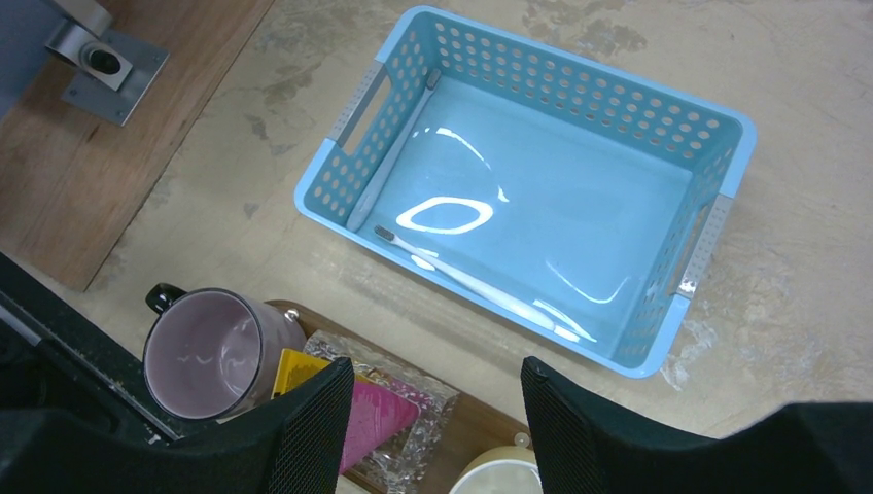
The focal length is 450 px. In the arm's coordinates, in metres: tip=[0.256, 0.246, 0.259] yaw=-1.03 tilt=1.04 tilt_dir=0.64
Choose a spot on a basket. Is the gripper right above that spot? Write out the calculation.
Basket: pixel (568, 167)
Going straight down, the gripper lands at: (485, 379)
Gap right in the image ≈ 0.085 m
Gap up in the image ≈ 0.189 m
Image right, in the arm's axes = (cos(yaw), sin(yaw)) = (cos(-1.03), sin(-1.03)) = (0.515, -0.857)
Image up, in the arm's axes = (-sin(yaw), cos(yaw)) = (0.857, 0.515)
Move = gap right × image right + gap up × image up = 0.085 × (0.515, -0.857) + 0.189 × (0.857, 0.515) = (0.206, 0.024) m
New position = tip + move = (0.256, 0.246) + (0.206, 0.024) = (0.462, 0.270) m
Length of the move = √(0.206² + 0.024²) = 0.207 m
Lined up (within 0.02 m)? 0.207 ≥ 0.02, so no
